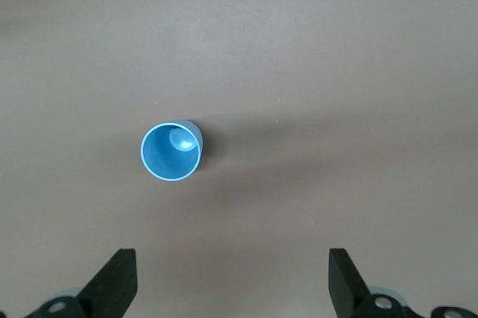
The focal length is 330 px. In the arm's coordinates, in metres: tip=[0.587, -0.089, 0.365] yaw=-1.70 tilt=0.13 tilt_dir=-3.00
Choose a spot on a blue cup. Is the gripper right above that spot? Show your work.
Blue cup: pixel (172, 145)
Spot straight below the gripper: (239, 122)
Offset right in the image ≈ -0.108 m
Offset up in the image ≈ -0.033 m
Image right, in the arm's axes = (cos(yaw), sin(yaw)) = (cos(-1.70), sin(-1.70)) = (-0.129, -0.992)
Image up, in the arm's axes = (-sin(yaw), cos(yaw)) = (0.992, -0.129)
Move = offset right × image right + offset up × image up = -0.108 × (-0.129, -0.992) + (-0.033) × (0.992, -0.129) = (-0.019, 0.111) m
Goal = tip + move = (0.587, -0.089) + (-0.019, 0.111) = (0.568, 0.022) m
Distance to move = √((-0.019)² + 0.111²) = 0.113 m
Lined up (within 0.02 m)? 0.113 ≥ 0.02, so no
